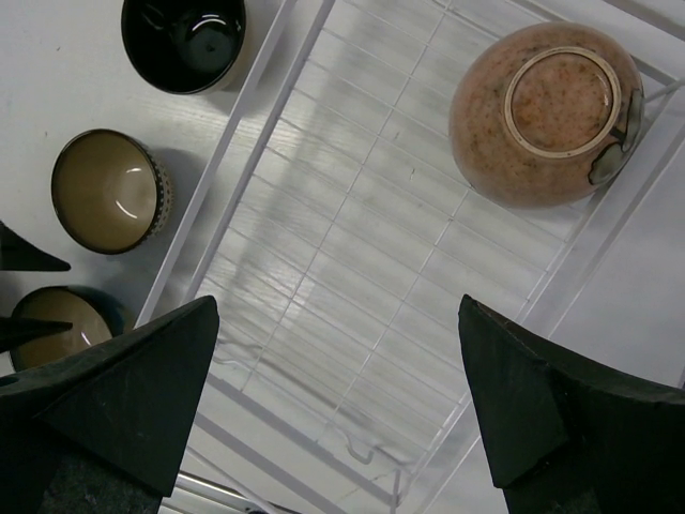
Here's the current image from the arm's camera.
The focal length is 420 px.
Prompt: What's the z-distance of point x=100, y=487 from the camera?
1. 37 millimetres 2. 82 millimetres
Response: 2.

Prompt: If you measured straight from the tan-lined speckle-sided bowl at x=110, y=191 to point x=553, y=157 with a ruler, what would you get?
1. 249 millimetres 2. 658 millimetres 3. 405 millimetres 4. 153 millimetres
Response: 3.

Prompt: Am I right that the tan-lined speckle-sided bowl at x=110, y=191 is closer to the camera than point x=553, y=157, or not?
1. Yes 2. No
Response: 2.

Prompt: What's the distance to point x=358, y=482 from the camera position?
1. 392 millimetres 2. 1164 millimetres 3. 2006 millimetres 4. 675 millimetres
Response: 1.

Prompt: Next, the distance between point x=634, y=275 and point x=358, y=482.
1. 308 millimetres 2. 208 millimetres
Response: 1.

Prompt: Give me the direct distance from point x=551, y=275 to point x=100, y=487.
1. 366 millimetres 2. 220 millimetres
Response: 1.

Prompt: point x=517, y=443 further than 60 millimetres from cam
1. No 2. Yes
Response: 2.

